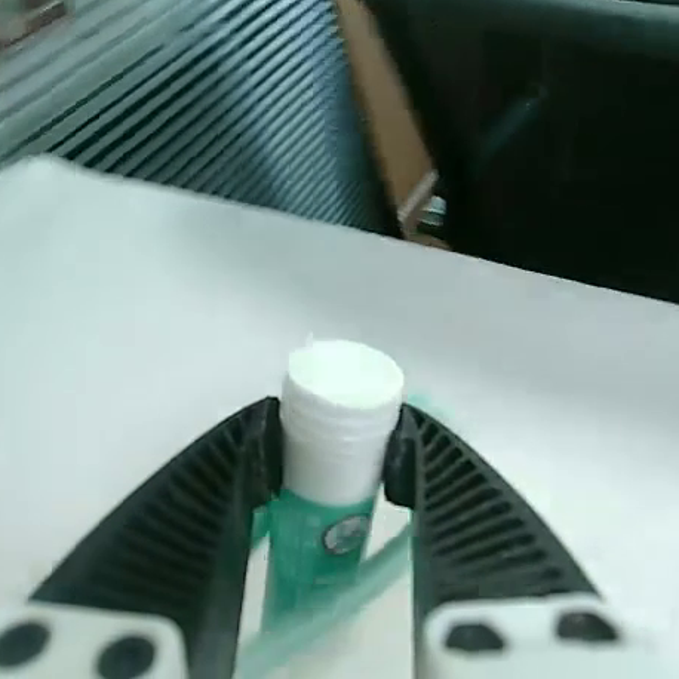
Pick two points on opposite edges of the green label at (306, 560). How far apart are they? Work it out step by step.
Actual span: about 1.9 cm
Endpoints: (270, 557), (357, 565)
Span in the image = sqrt((357 - 270)^2 + (565 - 557)^2) = 87 px
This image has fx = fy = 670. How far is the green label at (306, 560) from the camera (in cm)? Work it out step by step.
Depth = focal length * actual span / span in the image = 670 * 1.9 / 87 = 14.6 cm
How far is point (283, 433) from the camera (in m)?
0.13
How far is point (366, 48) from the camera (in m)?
1.06
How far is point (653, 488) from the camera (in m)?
0.33
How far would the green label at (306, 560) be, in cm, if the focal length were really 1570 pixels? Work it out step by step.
Depth = focal length * actual span / span in the image = 1570 * 1.9 / 87 = 34.3 cm
